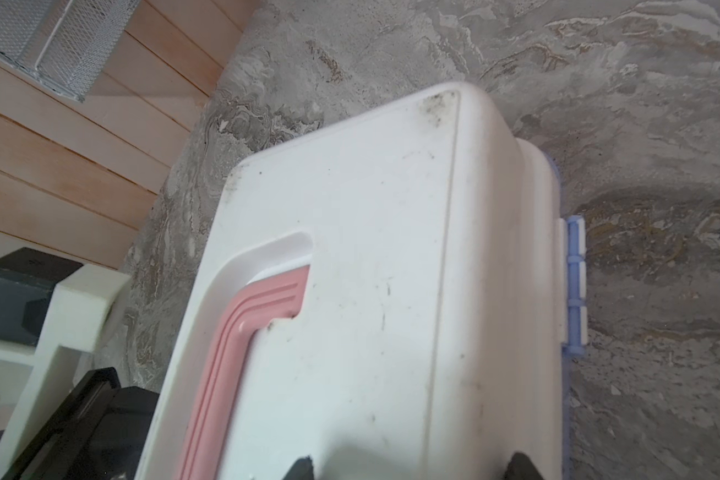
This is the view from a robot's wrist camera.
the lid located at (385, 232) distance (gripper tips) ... 62 mm
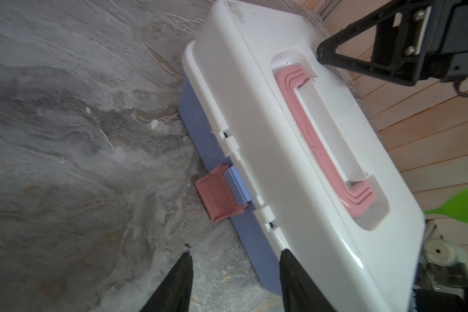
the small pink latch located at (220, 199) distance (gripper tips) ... 93 mm
